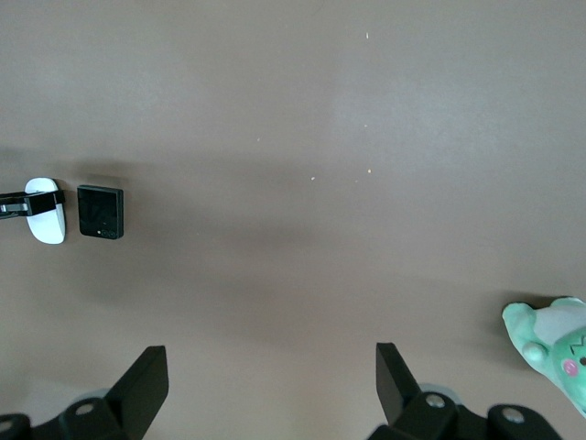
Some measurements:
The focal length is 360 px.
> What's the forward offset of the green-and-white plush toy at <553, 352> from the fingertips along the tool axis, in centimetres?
22.0 cm from the fingertips.
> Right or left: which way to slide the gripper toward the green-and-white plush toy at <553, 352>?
Going by the photo, right.
